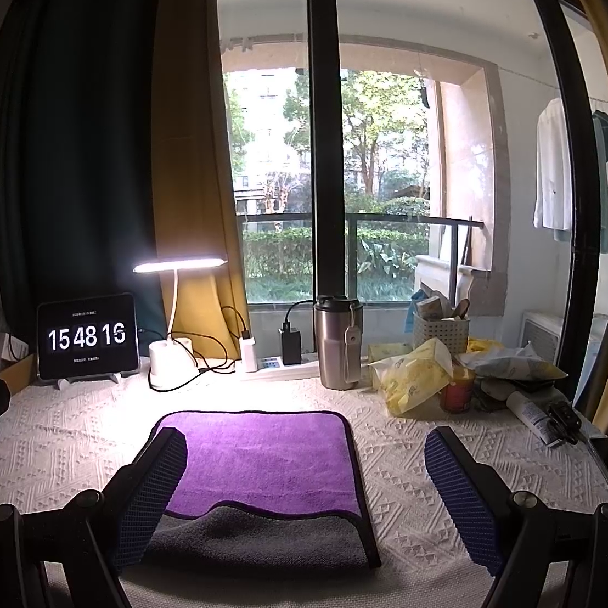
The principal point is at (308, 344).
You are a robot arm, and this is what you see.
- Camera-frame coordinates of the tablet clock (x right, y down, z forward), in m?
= [-0.486, 0.003, 0.643]
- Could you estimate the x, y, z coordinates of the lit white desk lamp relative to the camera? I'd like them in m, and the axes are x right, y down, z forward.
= [-0.280, 0.068, 0.655]
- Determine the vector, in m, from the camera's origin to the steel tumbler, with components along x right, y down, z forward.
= [0.055, 0.011, 0.594]
